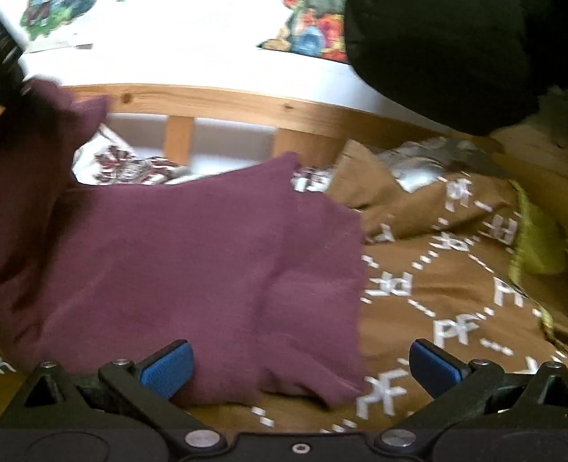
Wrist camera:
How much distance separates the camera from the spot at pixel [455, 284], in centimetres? 23.7 centimetres.
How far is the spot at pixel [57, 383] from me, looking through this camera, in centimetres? 6.6 centimetres.
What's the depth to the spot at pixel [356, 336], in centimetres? 19.5 centimetres.
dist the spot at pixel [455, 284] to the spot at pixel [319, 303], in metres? 0.112 metres.
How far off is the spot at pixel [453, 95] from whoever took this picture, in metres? 0.284 metres.
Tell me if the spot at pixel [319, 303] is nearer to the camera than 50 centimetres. Yes.
